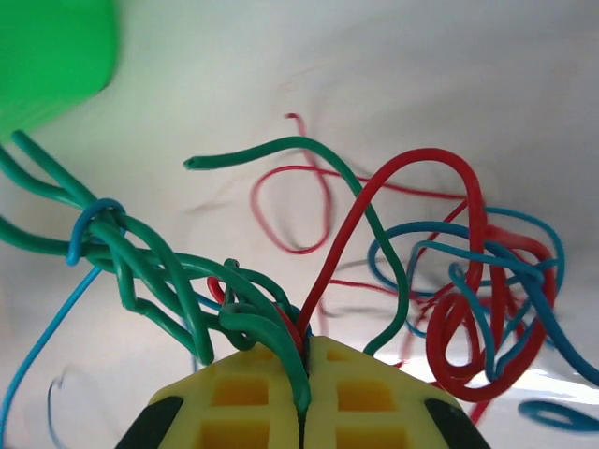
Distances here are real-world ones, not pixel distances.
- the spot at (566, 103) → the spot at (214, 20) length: 16 cm.
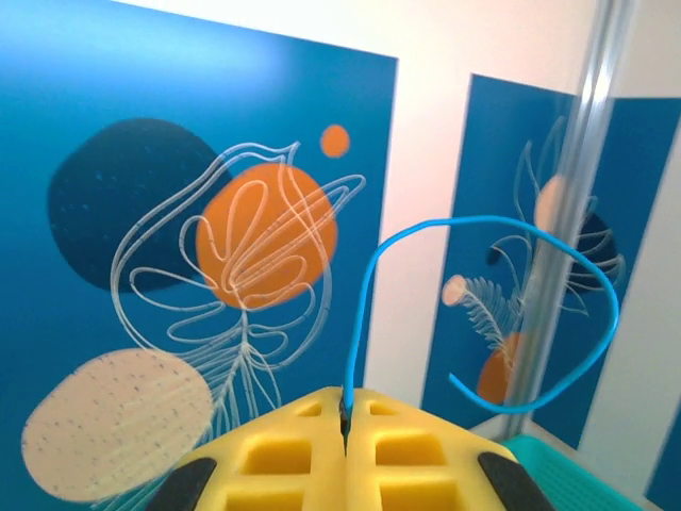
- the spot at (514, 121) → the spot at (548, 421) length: 57 cm.
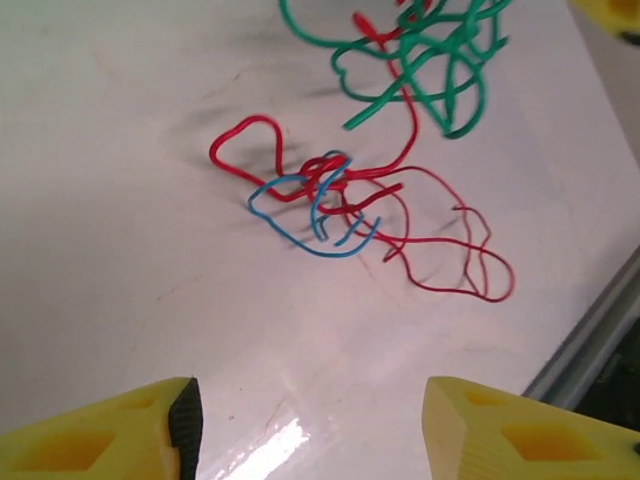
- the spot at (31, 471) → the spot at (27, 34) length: 16 cm.
